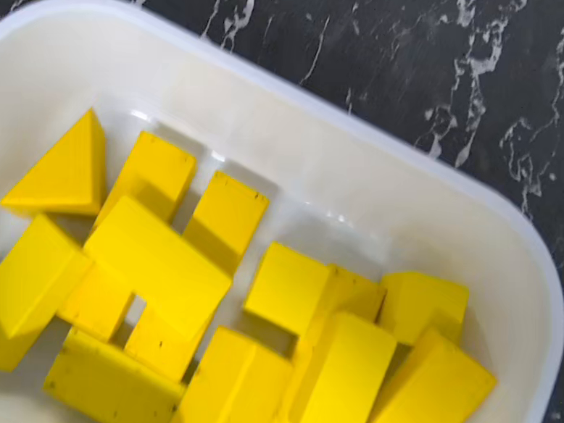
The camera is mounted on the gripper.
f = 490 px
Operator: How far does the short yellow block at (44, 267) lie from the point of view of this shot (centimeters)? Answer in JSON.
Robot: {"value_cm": 21}
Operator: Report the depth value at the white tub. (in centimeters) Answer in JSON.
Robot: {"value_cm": 20}
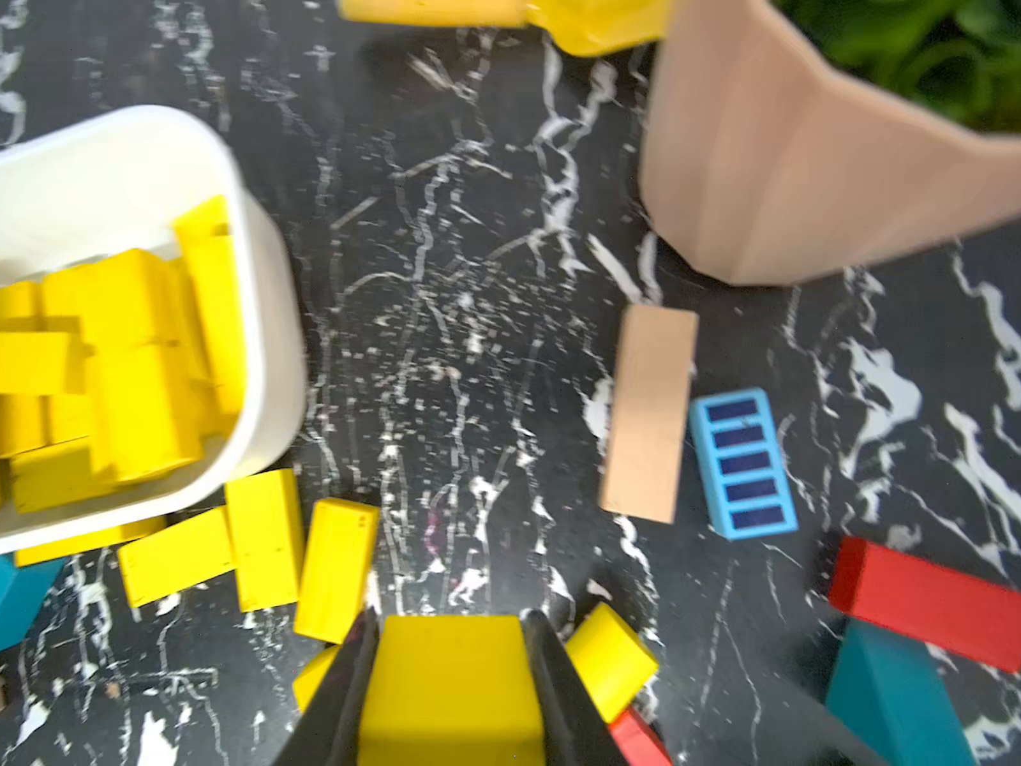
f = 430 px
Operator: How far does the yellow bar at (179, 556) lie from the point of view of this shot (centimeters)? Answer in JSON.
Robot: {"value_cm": 22}
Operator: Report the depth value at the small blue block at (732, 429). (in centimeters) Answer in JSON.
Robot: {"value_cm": 19}
